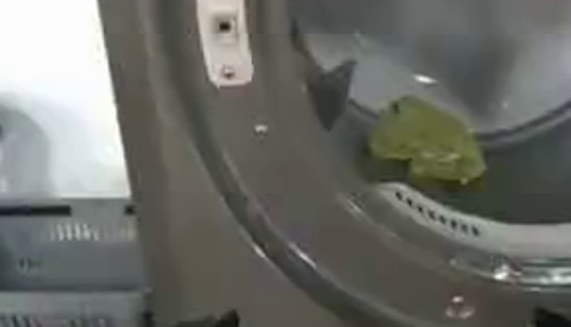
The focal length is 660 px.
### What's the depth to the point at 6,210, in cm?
4.4 cm

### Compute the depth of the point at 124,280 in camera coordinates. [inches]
1.7 in

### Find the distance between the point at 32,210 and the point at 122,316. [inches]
0.6 in

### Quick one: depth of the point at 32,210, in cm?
4.4 cm

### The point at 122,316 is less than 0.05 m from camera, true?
Yes

